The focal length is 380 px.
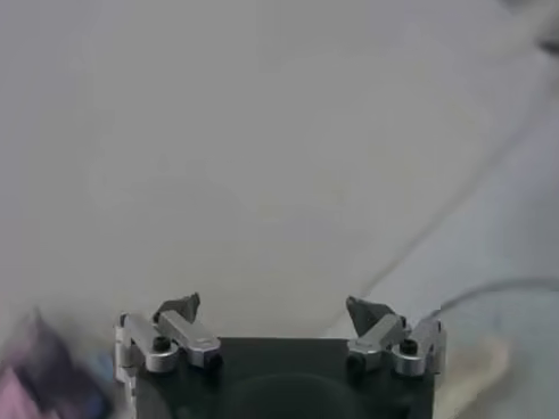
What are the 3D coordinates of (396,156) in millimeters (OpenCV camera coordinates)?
(187, -85, 609)

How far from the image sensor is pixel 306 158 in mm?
627

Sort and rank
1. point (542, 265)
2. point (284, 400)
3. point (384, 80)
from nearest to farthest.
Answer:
point (284, 400)
point (542, 265)
point (384, 80)

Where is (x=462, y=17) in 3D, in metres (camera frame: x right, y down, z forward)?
(0.267, -0.280, 0.558)

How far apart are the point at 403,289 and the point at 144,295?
481 millimetres

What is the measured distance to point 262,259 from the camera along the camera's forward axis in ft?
2.21

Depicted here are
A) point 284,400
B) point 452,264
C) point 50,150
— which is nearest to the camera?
point 284,400

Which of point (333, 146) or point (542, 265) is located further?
point (333, 146)

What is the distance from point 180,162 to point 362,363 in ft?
1.85

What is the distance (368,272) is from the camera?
0.66 m

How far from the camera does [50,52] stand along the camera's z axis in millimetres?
615

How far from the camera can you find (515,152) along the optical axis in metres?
0.55

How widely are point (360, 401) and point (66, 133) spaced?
704mm

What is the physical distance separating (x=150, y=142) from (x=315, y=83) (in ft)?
0.99

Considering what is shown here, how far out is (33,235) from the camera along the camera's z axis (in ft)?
2.36

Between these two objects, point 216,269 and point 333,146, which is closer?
point 333,146

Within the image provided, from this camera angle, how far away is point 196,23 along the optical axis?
0.60 metres

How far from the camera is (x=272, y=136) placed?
2.052 ft

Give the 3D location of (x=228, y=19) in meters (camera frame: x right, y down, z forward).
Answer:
(-0.082, -0.302, 0.593)

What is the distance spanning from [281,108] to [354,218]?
0.22 meters

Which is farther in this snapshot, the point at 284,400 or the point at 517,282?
the point at 517,282

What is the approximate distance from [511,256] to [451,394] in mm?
193

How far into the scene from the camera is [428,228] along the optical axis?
0.62 metres
